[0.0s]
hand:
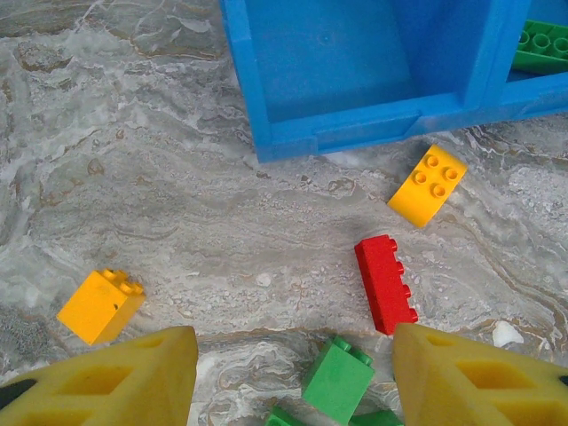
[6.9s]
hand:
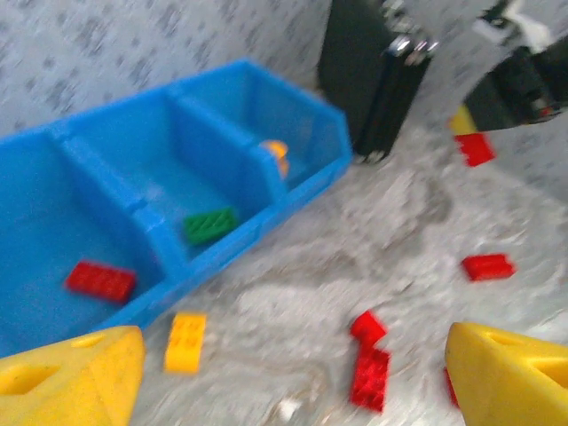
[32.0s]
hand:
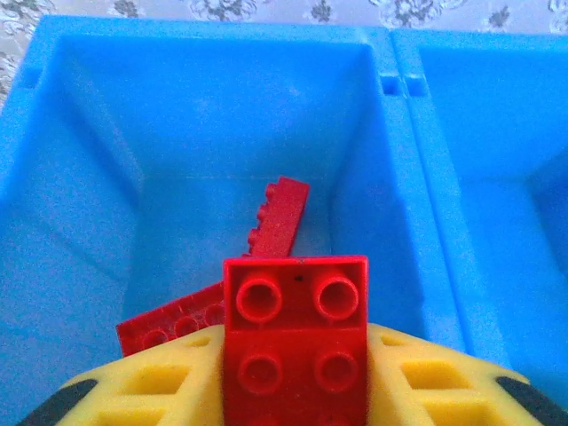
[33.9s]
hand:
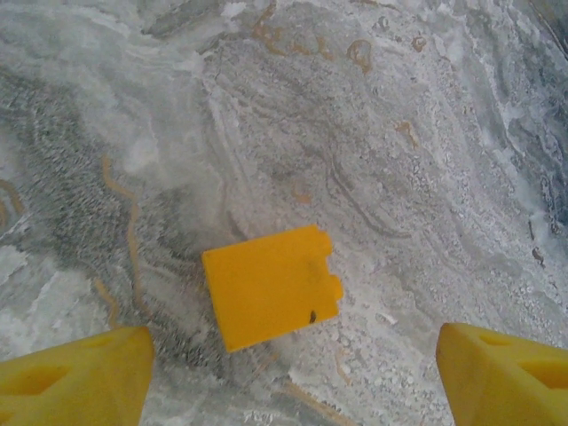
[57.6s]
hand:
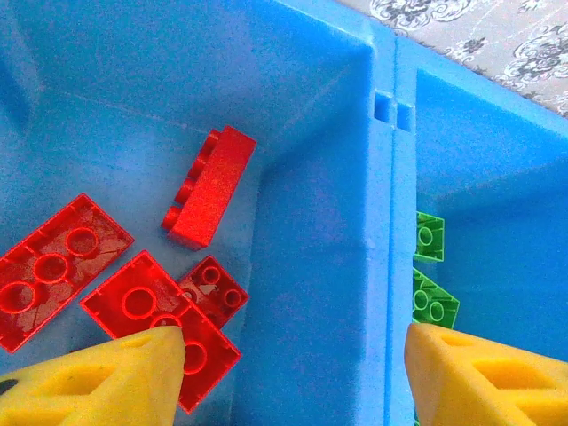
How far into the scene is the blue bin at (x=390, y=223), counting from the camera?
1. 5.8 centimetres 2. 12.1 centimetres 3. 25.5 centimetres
2
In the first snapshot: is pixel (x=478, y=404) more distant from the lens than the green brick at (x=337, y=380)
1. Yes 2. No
2
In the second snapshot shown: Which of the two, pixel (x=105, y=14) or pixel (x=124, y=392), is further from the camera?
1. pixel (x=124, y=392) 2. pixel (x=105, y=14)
2
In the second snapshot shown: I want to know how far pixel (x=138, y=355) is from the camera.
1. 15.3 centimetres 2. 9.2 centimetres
2
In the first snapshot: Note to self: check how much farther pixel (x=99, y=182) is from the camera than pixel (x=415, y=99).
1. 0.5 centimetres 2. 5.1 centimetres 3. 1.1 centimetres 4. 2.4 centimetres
2
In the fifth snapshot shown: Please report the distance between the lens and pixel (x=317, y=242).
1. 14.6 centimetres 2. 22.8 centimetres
1
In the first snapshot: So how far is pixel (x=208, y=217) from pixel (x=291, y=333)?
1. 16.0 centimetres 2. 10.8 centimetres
2
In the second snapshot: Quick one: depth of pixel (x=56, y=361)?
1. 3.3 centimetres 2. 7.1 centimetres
2
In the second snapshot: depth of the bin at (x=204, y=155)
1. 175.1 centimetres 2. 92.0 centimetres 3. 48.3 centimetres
3
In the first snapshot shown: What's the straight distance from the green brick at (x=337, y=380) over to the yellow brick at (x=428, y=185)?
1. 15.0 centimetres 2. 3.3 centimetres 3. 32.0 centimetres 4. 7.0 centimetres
1
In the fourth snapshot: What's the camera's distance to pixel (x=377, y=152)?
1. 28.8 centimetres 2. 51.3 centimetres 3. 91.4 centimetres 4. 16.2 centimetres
4
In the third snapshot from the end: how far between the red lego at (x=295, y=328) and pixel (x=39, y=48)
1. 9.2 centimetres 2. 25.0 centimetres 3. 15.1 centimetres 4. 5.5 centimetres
3
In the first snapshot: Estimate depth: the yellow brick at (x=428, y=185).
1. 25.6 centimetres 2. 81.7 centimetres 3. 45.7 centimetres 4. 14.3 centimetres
1
